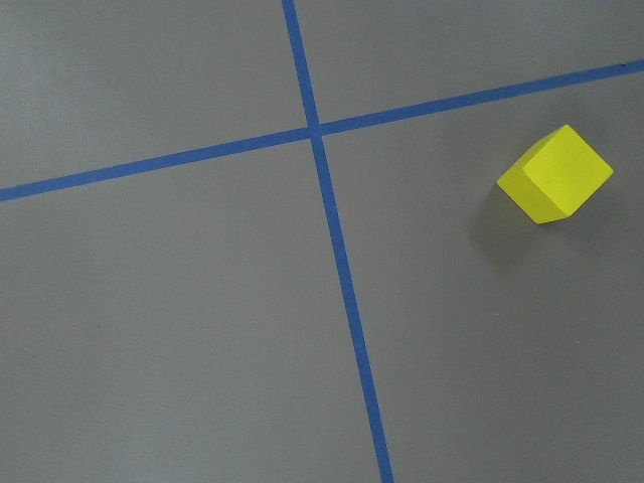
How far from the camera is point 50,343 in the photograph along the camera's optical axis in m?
0.39

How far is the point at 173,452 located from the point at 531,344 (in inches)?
12.28

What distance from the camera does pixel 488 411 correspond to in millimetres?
389

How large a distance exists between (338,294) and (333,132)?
137 mm

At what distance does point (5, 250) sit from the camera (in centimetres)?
39.2

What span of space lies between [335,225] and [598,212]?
22.1 centimetres

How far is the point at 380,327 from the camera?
390 mm

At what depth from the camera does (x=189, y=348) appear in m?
0.39

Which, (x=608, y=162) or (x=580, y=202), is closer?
(x=580, y=202)

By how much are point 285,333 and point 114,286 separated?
14.9cm

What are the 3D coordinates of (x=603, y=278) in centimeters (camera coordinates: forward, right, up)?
(39.1, 23.6, -2.9)

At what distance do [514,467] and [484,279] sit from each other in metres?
0.16

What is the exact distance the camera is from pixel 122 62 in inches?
15.55

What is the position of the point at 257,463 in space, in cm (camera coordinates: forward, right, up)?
(38.8, -5.4, -18.3)

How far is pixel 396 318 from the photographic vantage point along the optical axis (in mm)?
390

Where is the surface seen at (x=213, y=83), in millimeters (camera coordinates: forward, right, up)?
(395, -91, 136)

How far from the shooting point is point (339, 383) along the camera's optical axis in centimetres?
38.9

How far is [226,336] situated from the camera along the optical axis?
0.39m

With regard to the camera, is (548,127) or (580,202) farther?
(548,127)

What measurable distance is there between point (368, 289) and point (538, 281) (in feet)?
0.47
